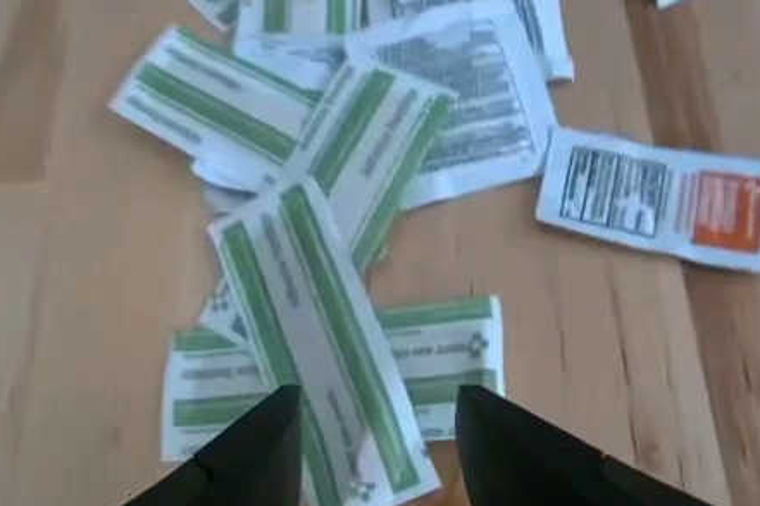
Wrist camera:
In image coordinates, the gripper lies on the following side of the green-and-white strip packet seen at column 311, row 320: right.
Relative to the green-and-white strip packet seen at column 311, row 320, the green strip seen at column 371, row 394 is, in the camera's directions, 1.5 cm right, 1.8 cm down and 0.7 cm back.
